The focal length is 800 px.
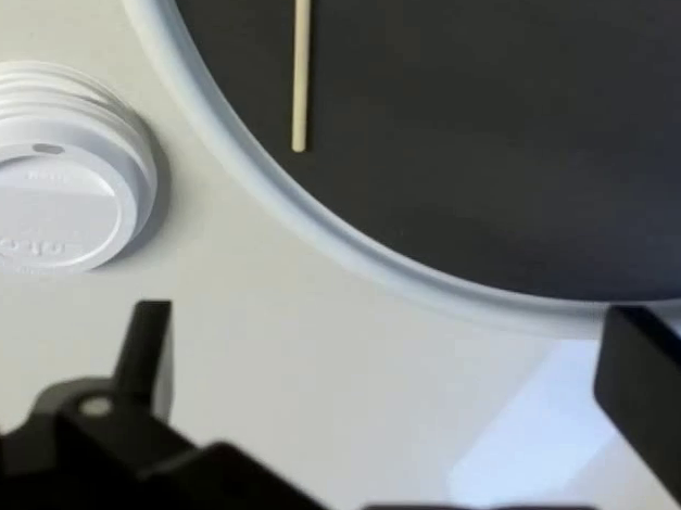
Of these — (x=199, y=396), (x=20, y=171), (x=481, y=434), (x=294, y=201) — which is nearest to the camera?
(x=20, y=171)

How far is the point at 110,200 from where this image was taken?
0.310 metres

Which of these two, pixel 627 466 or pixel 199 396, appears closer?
pixel 199 396

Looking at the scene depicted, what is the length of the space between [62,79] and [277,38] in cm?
8.6

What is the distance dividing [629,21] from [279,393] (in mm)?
242

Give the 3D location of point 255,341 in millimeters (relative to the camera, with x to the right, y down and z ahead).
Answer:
(-43, 44, 401)

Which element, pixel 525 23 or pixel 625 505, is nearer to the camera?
pixel 525 23

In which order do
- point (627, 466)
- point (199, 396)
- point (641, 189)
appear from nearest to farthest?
point (641, 189)
point (199, 396)
point (627, 466)

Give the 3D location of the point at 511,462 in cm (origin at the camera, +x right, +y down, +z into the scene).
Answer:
(9.8, 12.2, 48.5)

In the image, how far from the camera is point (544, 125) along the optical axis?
1.067 feet

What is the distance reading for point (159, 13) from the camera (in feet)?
0.879

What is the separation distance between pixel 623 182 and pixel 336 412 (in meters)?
0.190

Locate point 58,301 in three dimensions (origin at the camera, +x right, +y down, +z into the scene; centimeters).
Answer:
(-13.5, 2.2, 36.7)

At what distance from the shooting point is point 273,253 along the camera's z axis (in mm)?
368

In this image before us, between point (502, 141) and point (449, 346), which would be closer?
point (502, 141)

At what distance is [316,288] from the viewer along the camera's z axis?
1.262 feet

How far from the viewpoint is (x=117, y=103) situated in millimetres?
310

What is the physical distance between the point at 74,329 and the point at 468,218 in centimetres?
19.4

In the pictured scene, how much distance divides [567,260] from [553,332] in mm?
36

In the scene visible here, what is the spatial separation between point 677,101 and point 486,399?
19.1 centimetres

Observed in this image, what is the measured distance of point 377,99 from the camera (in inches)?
12.06

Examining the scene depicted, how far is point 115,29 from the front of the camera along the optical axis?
294 millimetres

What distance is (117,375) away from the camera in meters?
0.122
